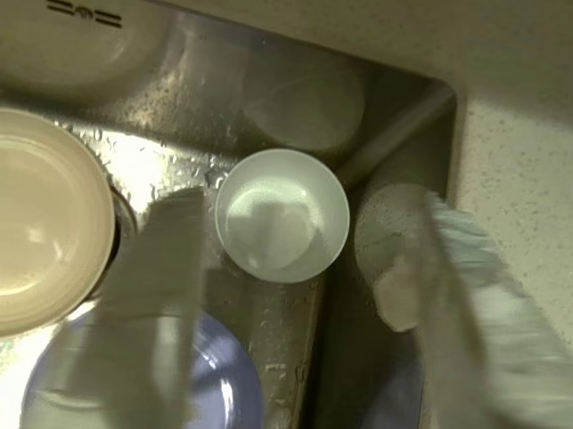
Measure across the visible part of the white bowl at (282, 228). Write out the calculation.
True span ≈ 12.2 cm
Endpoints: (282, 149), (282, 283)
Span in the image = 283 - 149 = 134 px
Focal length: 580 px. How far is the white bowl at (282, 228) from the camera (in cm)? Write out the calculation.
Distance = focal length · true span / span in the image = 580 · 12.2 / 134 = 52.8 cm
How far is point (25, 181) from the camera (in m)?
0.505
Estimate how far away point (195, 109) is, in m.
0.477
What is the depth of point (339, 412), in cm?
45.3
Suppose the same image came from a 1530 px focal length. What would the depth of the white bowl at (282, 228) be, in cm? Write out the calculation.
Distance = focal length · true span / span in the image = 1530 · 12.2 / 134 = 139.3 cm
